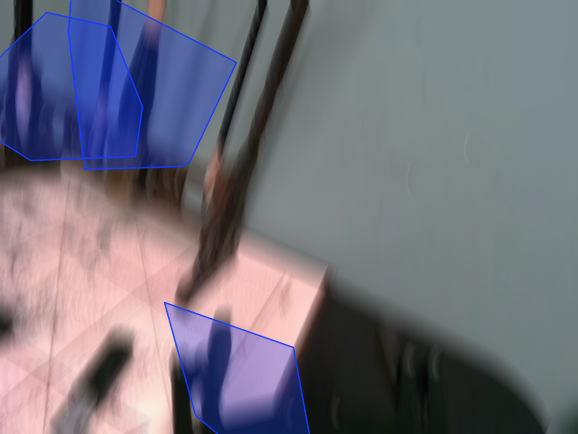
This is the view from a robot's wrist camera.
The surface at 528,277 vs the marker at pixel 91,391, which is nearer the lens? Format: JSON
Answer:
{"answer": "marker at pixel 91,391"}
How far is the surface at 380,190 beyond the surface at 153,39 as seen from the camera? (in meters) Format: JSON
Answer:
{"answer_m": 0.117}
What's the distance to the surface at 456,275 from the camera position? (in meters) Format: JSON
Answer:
{"answer_m": 0.397}
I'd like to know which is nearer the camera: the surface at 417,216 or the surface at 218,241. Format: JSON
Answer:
{"answer": "surface at 218,241"}
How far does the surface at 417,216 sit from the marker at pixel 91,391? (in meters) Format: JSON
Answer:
{"answer_m": 0.331}
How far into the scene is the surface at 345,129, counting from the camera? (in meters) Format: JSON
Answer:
{"answer_m": 0.378}
